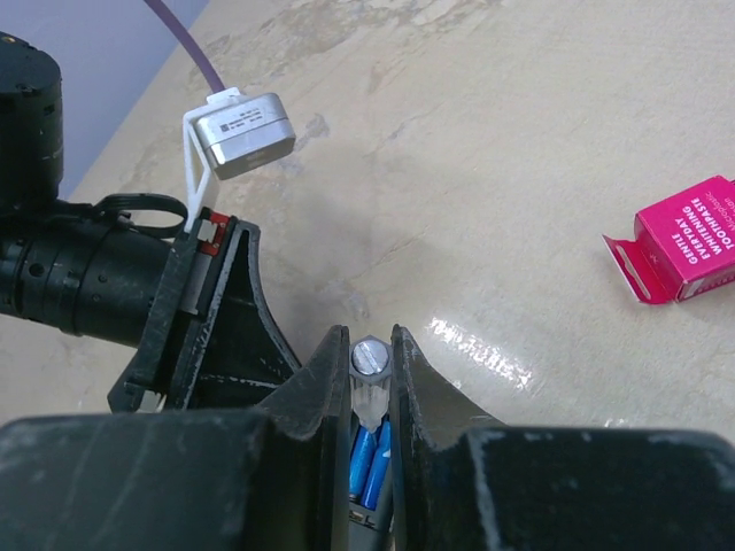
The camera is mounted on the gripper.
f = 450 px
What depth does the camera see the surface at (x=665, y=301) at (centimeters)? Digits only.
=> 19.9
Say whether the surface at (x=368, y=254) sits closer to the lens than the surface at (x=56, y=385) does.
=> Yes
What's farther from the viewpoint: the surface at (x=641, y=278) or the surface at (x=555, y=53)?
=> surface at (x=555, y=53)
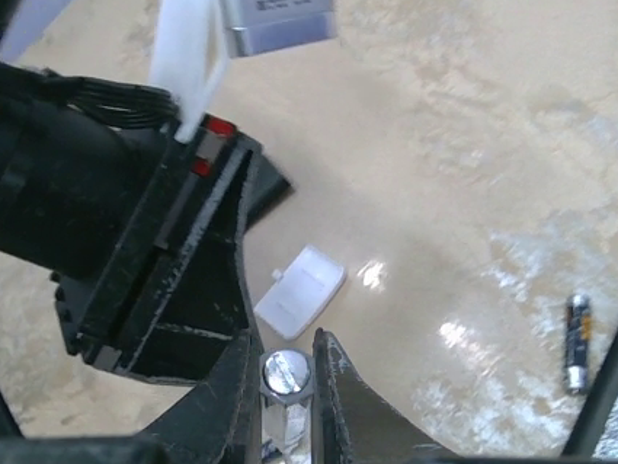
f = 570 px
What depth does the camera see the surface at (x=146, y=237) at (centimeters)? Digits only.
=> 18.5
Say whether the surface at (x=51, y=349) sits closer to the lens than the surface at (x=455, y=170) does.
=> No
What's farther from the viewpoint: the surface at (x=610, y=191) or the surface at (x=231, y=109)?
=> surface at (x=231, y=109)
